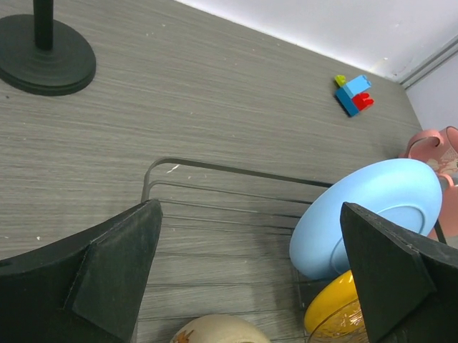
(1) If the camera turned toward the yellow plate near (338, 294) and badly overshot, from which edge of the view would the yellow plate near (338, 294) leave, left or right?
Solution: left
(2) If a curtain were drawn across the photo starting from the right edge, would the yellow plate near (338, 294) be hidden before the centre is?
Solution: yes
